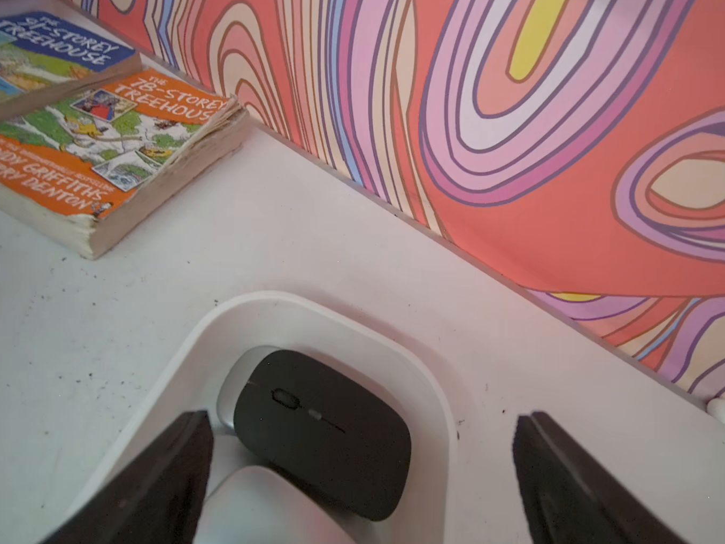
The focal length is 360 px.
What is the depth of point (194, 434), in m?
0.087
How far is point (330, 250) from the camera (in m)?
0.358
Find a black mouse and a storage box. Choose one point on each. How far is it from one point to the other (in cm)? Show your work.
Black mouse: pixel (322, 430), depth: about 20.4 cm
Storage box: pixel (308, 308), depth: about 23.5 cm
Difference across the image: about 5.9 cm
Depth difference = 23.5 - 20.4 = 3.1 cm
Straight-line distance = sqrt(difference across the image^2 + depth difference^2) = sqrt(5.9^2 + 3.1^2) = 6.7 cm
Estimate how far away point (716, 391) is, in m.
0.433
